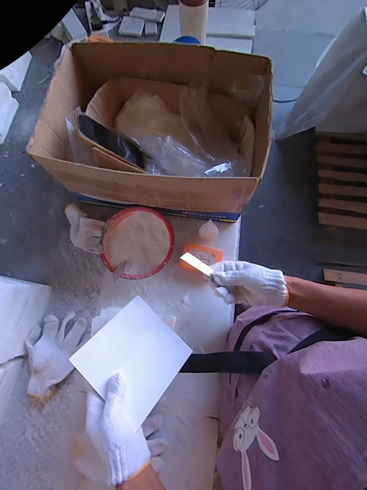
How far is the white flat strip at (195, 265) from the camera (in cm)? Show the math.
Opposite edges: (182, 254), (212, 273)
True span ≈ 6.3 cm
Span in the image = √((212 − 182)² + (273 − 254)²) = 36 px
Focal length ≈ 220 px
Depth = focal length × true span / span in the image = 220 × 6.3 / 36 = 38.5 cm
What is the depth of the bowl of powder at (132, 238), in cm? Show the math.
Opposite edges: (100, 242), (174, 242)
True span ≈ 17.8 cm
Span in the image = 174 − 100 = 74 px
Depth = focal length × true span / span in the image = 220 × 17.8 / 74 = 52.9 cm
